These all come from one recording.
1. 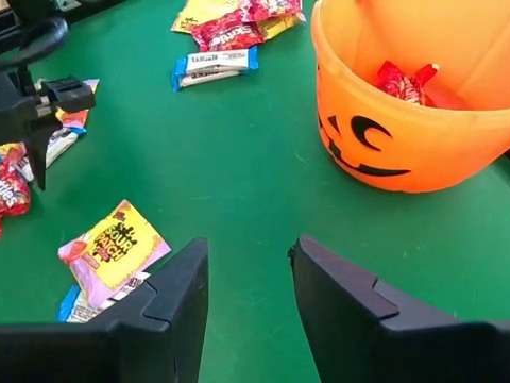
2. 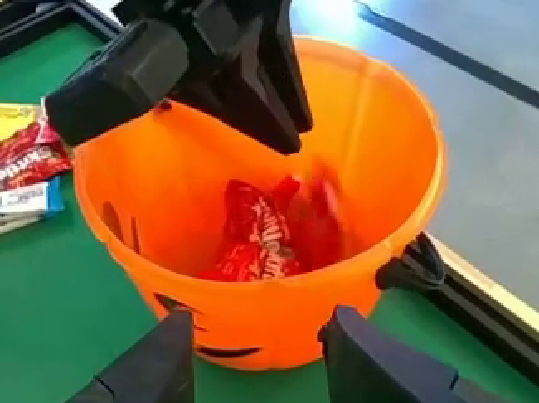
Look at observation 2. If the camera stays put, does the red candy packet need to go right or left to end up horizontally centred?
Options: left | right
right
